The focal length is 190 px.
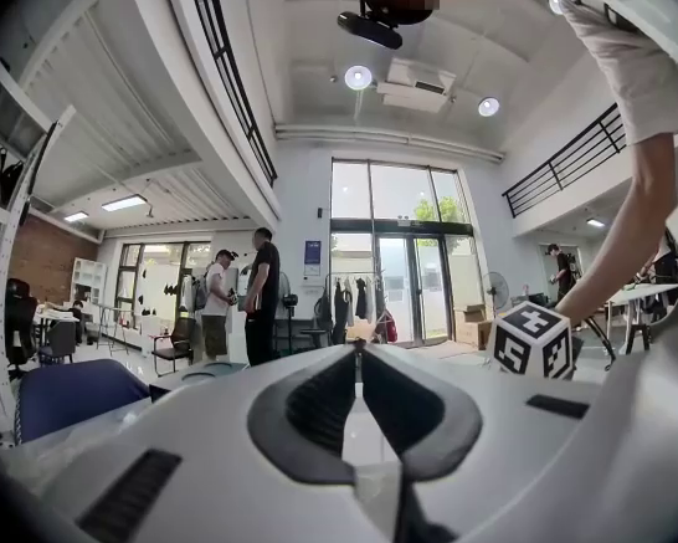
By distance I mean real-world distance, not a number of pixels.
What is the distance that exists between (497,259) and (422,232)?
5.889 ft

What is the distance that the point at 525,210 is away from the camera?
9.350 ft

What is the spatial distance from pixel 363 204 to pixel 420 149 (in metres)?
2.13

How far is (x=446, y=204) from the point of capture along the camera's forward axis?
3972 mm

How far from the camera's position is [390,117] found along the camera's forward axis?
11.742 ft

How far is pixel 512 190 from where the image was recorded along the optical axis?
312.6 cm

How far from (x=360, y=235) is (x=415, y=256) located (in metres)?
1.30

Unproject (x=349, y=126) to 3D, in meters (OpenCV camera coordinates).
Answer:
(0.183, -3.412, 3.669)

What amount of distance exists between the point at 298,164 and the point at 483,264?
15.249 ft

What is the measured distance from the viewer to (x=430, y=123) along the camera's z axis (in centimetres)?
360.2

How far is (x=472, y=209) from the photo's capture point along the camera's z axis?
357.4cm

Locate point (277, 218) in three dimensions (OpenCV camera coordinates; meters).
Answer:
(-1.205, -1.019, 3.492)

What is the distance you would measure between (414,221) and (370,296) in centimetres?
200.0

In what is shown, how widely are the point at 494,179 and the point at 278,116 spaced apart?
18.448 feet

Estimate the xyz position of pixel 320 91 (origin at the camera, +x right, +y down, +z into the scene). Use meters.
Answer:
(-0.494, -3.886, 3.047)

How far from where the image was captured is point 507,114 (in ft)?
8.05

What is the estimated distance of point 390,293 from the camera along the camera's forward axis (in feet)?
12.16

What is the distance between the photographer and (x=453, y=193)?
13.182ft
